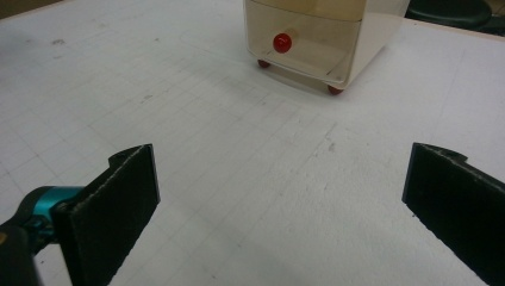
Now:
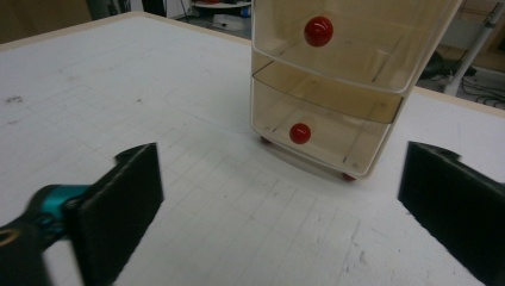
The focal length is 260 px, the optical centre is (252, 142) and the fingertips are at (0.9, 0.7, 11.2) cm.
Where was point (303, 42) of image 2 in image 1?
out of view
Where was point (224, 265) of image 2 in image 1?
[212, 147]
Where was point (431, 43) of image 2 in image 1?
out of view
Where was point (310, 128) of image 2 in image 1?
[291, 37]
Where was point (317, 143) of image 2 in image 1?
[304, 61]
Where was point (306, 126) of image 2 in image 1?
[287, 36]
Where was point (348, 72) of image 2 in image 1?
out of view
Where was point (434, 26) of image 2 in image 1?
out of view
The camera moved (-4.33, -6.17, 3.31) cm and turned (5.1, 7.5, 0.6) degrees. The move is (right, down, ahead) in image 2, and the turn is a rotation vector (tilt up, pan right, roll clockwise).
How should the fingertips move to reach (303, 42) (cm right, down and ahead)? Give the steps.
Match in image 1: out of view, so can't triangulate
Depth ≈ 18.6 cm
Right of the camera = (x − centre x) × depth ÷ focal length = (303 − 252) × 18.6 ÷ 260 = 3.6 cm
Down from the camera = (y − centre y) × depth ÷ focal length = (42 − 142) × 18.6 ÷ 260 = -7.2 cm
Offset = (right, down, depth) − fingertips = (3.6, -7.2, 18.6) − (0.9, 0.7, 11.2) = (2.7, -7.9, 7.4) cm
Would the fingertips close on that exact spot? no
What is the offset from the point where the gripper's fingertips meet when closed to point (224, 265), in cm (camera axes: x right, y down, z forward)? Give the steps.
Match in image 1: (212, 147)
Lens distortion: small
With the camera's turn undone = (212, 147) rotated by (-5.1, -7.5, -0.6) degrees = (176, 171)
Parallax in y = 171 − 265 = -94 px
Pixels from centre = 171 − 142 = 29 px
Depth = (focal length × move down − pixels from centre × move ahead) ÷ parallax = (260 × (-6.17) − 29 × 3.31) ÷ (-94) = (-1604.2 − 95.99) ÷ (-94) = -1700.19 ÷ (-94) = 18.1 cm
Right of the camera = (x − centre x) × depth ÷ focal length = (224 − 252) × 18.1 ÷ 260 = -1.9 cm
Down from the camera = (y − centre y) × depth ÷ focal length = (265 − 142) × 18.1 ÷ 260 = 8.6 cm
Offset = (right, down, depth) − fingertips = (-1.9, 8.6, 18.1) − (0.9, 0.7, 11.2) = (-2.8, 7.9, 6.9) cm
Would the fingertips close on that exact spot? no
